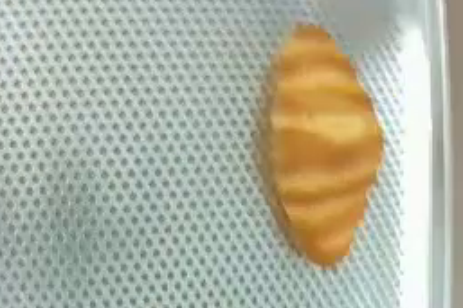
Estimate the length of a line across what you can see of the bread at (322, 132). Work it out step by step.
True size ~ 13.3 cm
Endpoints: (305, 259), (336, 41)
Size in the image = sqrt((336 - 305)**2 + (259 - 41)**2) = 220 px
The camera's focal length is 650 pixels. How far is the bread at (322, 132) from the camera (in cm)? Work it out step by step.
Distance from the camera = focal length * true size / size in the image = 650 * 13.3 / 220 = 39.3 cm
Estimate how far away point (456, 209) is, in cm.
44.9
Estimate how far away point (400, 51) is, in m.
0.422
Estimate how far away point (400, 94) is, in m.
0.426
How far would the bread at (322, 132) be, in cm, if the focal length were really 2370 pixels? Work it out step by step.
Distance from the camera = focal length * true size / size in the image = 2370 * 13.3 / 220 = 143.3 cm
